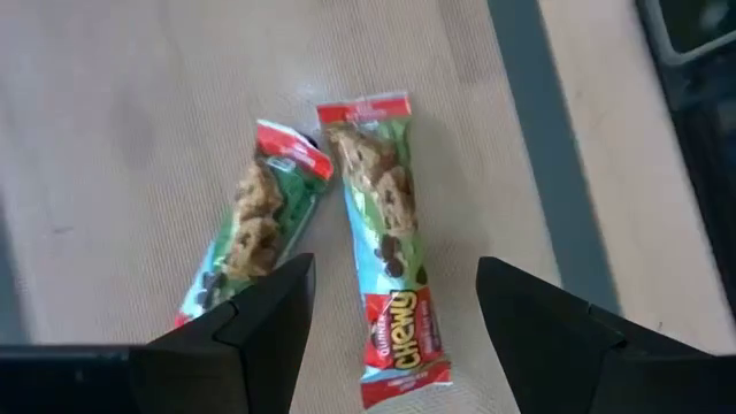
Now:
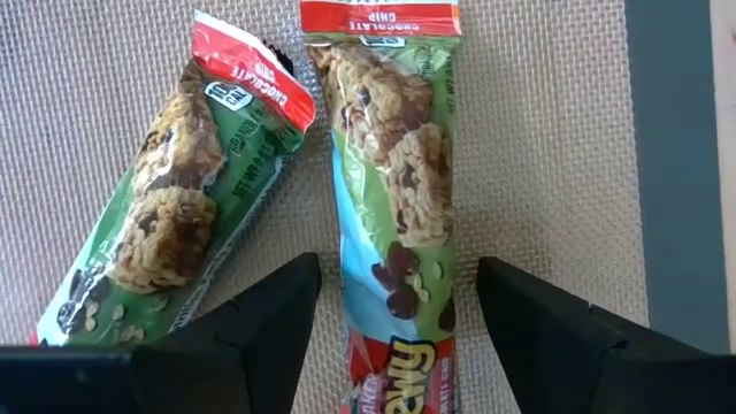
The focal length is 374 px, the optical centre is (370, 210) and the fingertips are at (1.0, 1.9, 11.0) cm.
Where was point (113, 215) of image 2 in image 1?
[223, 237]
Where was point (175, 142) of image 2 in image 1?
[254, 192]
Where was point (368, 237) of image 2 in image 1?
[370, 234]
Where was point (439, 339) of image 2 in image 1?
[418, 289]
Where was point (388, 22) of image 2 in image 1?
[368, 112]
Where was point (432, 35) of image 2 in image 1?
[394, 116]
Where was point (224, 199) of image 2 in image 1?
[285, 222]
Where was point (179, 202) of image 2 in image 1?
[260, 226]
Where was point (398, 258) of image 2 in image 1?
[388, 243]
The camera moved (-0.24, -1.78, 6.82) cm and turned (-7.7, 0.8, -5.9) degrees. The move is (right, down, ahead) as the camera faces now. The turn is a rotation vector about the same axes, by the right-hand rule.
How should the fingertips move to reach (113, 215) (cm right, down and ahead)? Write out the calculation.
In image 1: (223, 237)
Lens distortion: small
Corrected for the turn = (223, 237) rotated by (7.7, -0.8, 5.9) degrees = (217, 171)
Shift in x = 217 - 113 = 104 px
Pixels from centre = 217 - 370 = -153 px
Depth = (focal length * move right - pixels from centre * move ahead) / shift = (374 * (-0.24) - (-153) * 6.82) / 104 = (-89.76 - (-1043.46)) / 104 = 953.7 / 104 = 9.2 cm
Right of the camera = (x - centre x) * depth / focal length = (113 - 370) * 9.2 / 374 = -6.3 cm
Down from the camera = (y - centre y) * depth / focal length = (215 - 210) * 9.2 / 374 = 0.1 cm
Offset = (right, down, depth) - fingertips = (-6.3, 0.1, 9.2) - (1.0, 1.9, 11.0) = (-7.3, -1.8, -1.8) cm
Between the fingers? no
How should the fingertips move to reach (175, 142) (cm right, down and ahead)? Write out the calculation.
In image 1: (254, 192)
Lens distortion: small
Corrected for the turn = (254, 192) rotated by (7.7, -0.8, 5.9) degrees = (251, 128)
Shift in x = 251 - 175 = 76 px
Pixels from centre = 251 - 370 = -119 px
Depth = (focal length * move right - pixels from centre * move ahead) / shift = (374 * (-0.24) - (-119) * 6.82) / 76 = (-89.76 - (-811.58)) / 76 = 721.82 / 76 = 9.5 cm
Right of the camera = (x - centre x) * depth / focal length = (175 - 370) * 9.5 / 374 = -5.0 cm
Down from the camera = (y - centre y) * depth / focal length = (142 - 210) * 9.5 / 374 = -1.7 cm
Offset = (right, down, depth) - fingertips = (-5.0, -1.7, 9.5) - (1.0, 1.9, 11.0) = (-6.0, -3.6, -1.5) cm
Between the fingers? no
